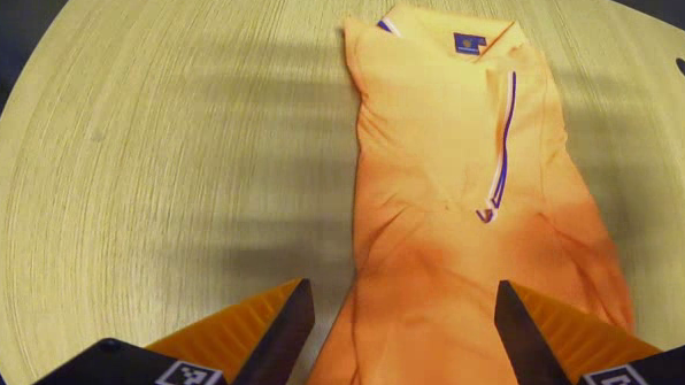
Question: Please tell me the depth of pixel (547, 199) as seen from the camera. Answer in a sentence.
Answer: The depth is 299 mm.

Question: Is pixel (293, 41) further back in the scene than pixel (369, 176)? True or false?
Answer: True.

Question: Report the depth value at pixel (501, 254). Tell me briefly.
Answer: 277 mm from the camera.

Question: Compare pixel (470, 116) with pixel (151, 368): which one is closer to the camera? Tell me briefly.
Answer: Should be pixel (151, 368).

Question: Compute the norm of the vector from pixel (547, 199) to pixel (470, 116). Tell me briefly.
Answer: Roughly 116 mm in a straight line.

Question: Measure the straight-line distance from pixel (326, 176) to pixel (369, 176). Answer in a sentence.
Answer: They're about 35 mm apart.

